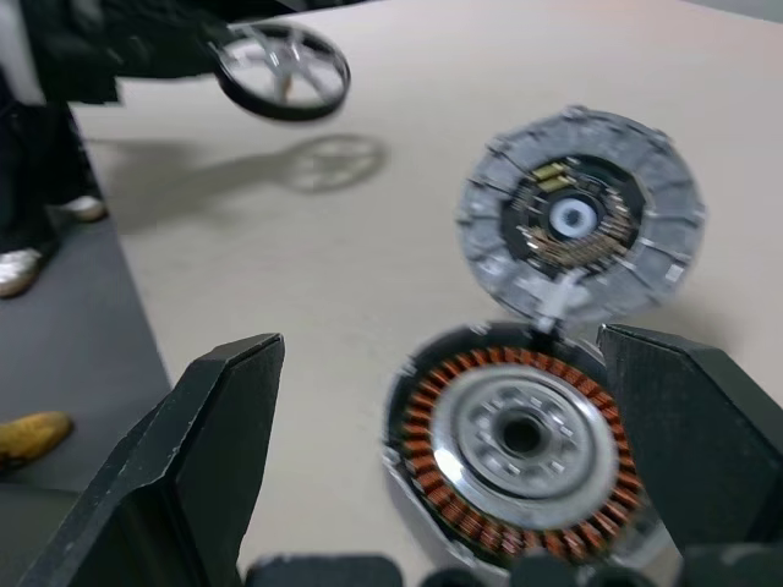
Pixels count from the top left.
In this image, the depth of the lid is roughly 192mm.
From the image, the width of the lid is estimated at 90mm.
From the viewpoint of this photo, the yellow shoe at (28, 437) is 930mm away.
